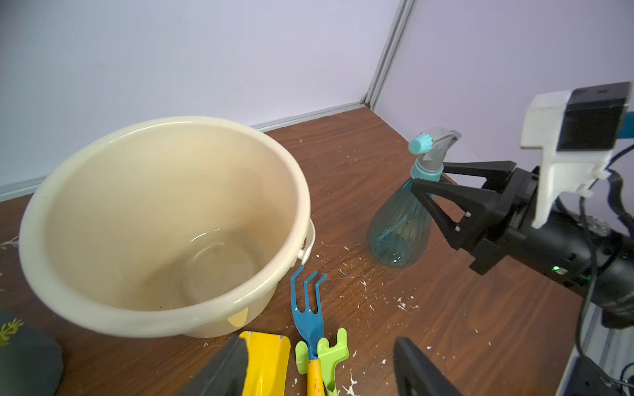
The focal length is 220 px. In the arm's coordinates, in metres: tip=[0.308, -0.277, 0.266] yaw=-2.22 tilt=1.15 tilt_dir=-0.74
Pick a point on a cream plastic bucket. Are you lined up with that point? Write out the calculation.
Cream plastic bucket: pixel (166, 231)
Going straight down, the gripper lands at: (280, 381)
Gap right in the picture: about -0.170 m
Gap up in the picture: about 0.147 m
Picture right, in the arm's axes = (cos(yaw), sin(yaw)) = (cos(-2.22), sin(-2.22)) = (-0.605, -0.797)
Picture up, in the arm's axes = (-sin(yaw), cos(yaw)) = (0.797, -0.605)
Move = gap right * picture right + gap up * picture up = -0.170 * (-0.605, -0.797) + 0.147 * (0.797, -0.605) = (0.220, 0.047) m
Goal = tip + move = (0.308, -0.277) + (0.220, 0.047) = (0.528, -0.230) m
Length of the move = sqrt(0.220^2 + 0.047^2) = 0.225 m
Lined up (within 0.02 m)? 0.225 >= 0.02, so no
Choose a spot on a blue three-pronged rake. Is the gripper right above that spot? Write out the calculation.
Blue three-pronged rake: pixel (309, 322)
Going straight down, the gripper lands at: (280, 381)
Gap right in the picture: about 0.031 m
Gap up in the picture: about 0.060 m
Picture right, in the arm's axes = (cos(yaw), sin(yaw)) = (cos(-2.22), sin(-2.22)) = (-0.605, -0.797)
Picture up, in the arm's axes = (-sin(yaw), cos(yaw)) = (0.797, -0.605)
Move = gap right * picture right + gap up * picture up = 0.031 * (-0.605, -0.797) + 0.060 * (0.797, -0.605) = (0.029, -0.061) m
Goal = tip + move = (0.308, -0.277) + (0.029, -0.061) = (0.337, -0.338) m
Length of the move = sqrt(0.029^2 + (-0.061)^2) = 0.068 m
Lined up (within 0.02 m)? 0.068 >= 0.02, so no
